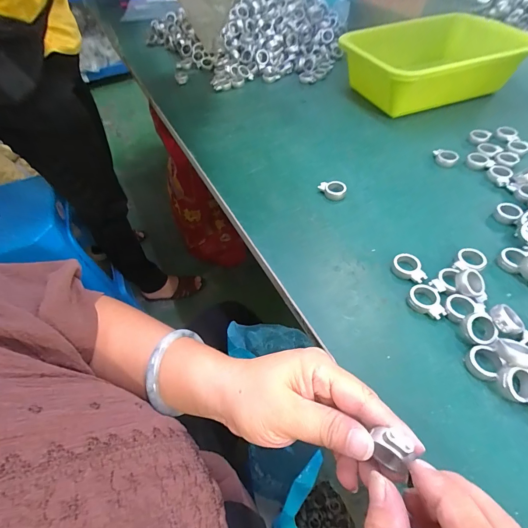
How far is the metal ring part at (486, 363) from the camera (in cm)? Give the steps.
Opposite edges: (464, 363), (503, 363)
Actual size: about 3.0 cm
Size in the image = 503 - 464 = 39 px
Focal length: about 320 px
Depth = focal length * actual size / size in the image = 320 * 3.0 / 39 = 24.6 cm
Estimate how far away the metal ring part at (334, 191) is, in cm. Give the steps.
Opposite edges: (317, 188), (347, 188)
Actual size: about 3.7 cm
Size in the image = 347 - 317 = 30 px
Depth = focal length * actual size / size in the image = 320 * 3.7 / 30 = 39.5 cm
